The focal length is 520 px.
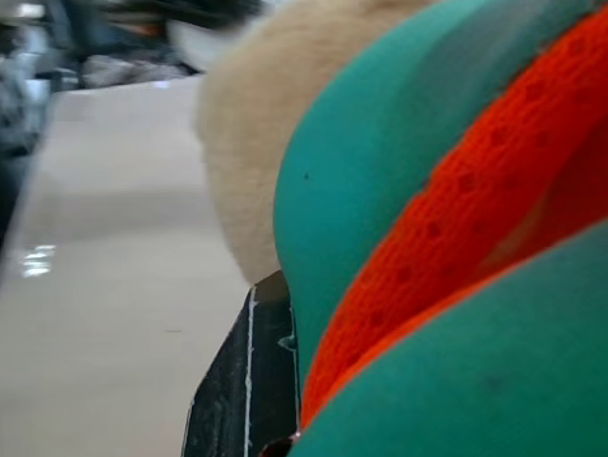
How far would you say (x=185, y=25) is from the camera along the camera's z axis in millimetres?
234

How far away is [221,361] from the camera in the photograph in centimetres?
6.8

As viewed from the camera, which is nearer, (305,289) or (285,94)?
(305,289)

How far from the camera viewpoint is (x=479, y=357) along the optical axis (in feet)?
0.158

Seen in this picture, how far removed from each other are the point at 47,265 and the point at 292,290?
1.162ft

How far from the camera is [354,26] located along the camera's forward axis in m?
0.102

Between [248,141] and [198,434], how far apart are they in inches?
2.36

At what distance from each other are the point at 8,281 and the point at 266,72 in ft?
1.098

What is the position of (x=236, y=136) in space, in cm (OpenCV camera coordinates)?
(-1.4, -1.9, 10.6)

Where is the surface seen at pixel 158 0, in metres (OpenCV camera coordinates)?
(-0.069, -0.108, 0.237)

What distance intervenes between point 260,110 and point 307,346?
2.16 inches

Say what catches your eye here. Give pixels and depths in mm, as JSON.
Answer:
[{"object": "backpack", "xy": [512, 371], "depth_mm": 46}]

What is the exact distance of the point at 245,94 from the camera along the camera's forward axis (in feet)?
0.346

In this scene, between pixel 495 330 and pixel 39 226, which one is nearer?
pixel 495 330

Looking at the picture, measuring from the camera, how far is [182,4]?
0.230 m

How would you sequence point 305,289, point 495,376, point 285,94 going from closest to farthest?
point 495,376 < point 305,289 < point 285,94

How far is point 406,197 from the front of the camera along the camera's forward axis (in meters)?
0.061

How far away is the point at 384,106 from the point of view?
0.221 ft
